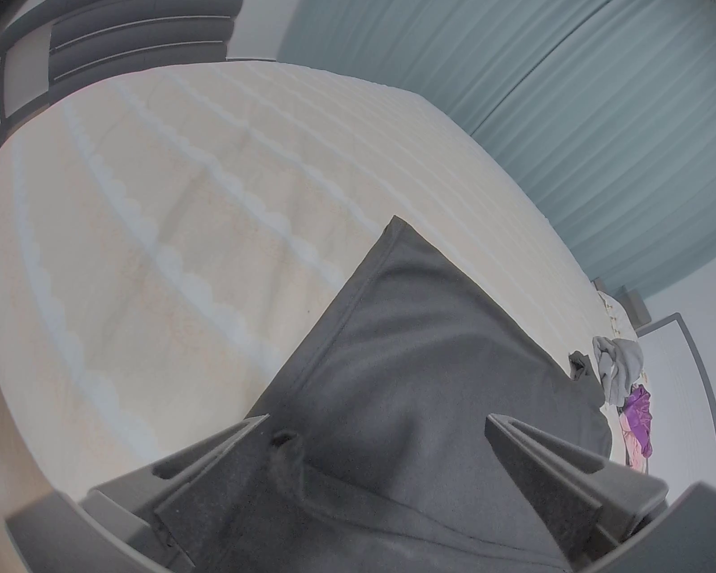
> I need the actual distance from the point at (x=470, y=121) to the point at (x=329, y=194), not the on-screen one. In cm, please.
144.5
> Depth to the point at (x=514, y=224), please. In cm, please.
49.8
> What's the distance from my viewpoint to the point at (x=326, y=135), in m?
0.284
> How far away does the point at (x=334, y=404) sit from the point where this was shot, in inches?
4.9
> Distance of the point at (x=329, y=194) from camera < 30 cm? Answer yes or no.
yes
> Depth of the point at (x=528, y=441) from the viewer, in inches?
2.1
